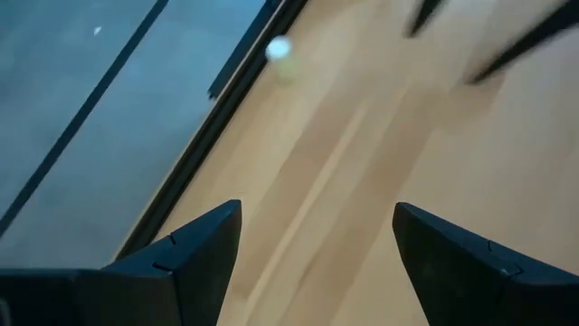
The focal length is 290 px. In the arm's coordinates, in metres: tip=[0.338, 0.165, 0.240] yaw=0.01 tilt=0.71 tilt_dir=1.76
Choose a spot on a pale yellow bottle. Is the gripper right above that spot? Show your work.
Pale yellow bottle: at (278, 50)
Where the gripper would land: (334, 253)
Error right in the image ≈ -0.055 m
Error up in the image ≈ 0.235 m
Image right, in the arm's axes = (cos(yaw), sin(yaw)) = (cos(0.01), sin(0.01)) = (1.000, 0.010)
Image up, in the arm's axes = (-sin(yaw), cos(yaw)) = (-0.010, 1.000)
Move = error right · image right + error up · image up = -0.055 · (1.000, 0.010) + 0.235 · (-0.010, 1.000) = (-0.057, 0.234) m
Goal = tip + move = (0.338, 0.165) + (-0.057, 0.234) = (0.281, 0.399) m
Distance to move = √((-0.057)² + 0.234²) = 0.241 m
Lined up (within 0.02 m)? 0.241 ≥ 0.02, so no
